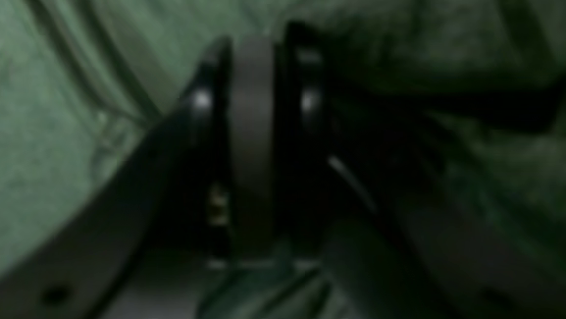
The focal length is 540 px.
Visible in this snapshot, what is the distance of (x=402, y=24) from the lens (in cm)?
12.2

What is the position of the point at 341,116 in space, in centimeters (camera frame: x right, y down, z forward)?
(1.0, -0.7, 9.0)

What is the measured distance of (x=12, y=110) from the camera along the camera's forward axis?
1.049 feet

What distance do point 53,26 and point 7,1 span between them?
2.35 inches

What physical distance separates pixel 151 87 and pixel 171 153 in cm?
17.3

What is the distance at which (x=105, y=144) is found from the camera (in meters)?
0.263

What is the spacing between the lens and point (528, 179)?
130 millimetres

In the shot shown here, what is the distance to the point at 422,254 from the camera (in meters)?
0.063

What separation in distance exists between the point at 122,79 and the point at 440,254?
0.226 m

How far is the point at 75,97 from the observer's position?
278mm

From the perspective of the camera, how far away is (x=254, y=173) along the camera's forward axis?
9.4 centimetres

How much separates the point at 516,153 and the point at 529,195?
11mm

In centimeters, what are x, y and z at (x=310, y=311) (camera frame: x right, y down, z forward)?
(0.9, 4.9, 18.0)

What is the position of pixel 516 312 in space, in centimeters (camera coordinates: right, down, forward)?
(2.4, 1.5, 5.6)

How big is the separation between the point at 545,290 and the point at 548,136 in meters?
0.084

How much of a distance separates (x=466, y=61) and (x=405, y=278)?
0.237 ft

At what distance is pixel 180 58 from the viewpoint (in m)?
0.241

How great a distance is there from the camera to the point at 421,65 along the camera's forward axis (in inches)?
4.87
